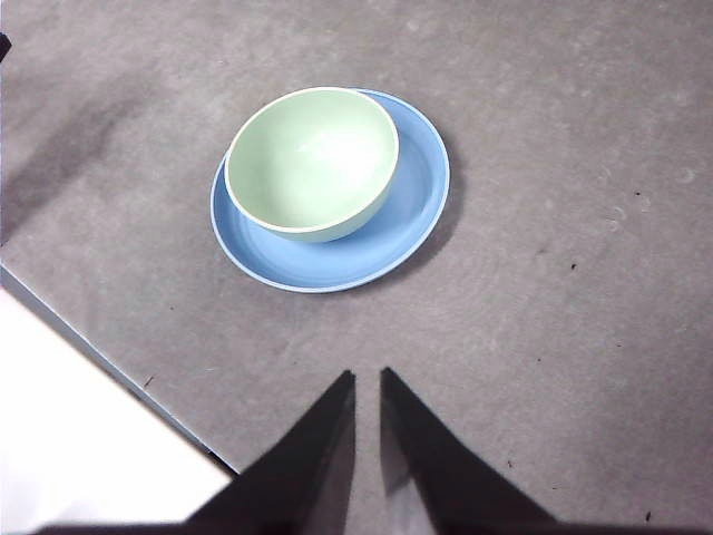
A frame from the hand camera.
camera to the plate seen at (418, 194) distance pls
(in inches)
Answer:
16.2 inches
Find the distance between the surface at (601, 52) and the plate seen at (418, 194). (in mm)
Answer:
219 millimetres
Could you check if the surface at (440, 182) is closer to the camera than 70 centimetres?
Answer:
yes
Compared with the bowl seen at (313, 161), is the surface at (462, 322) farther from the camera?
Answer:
no
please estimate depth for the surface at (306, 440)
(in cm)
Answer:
8.7 centimetres
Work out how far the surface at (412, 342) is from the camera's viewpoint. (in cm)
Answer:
36.1 centimetres
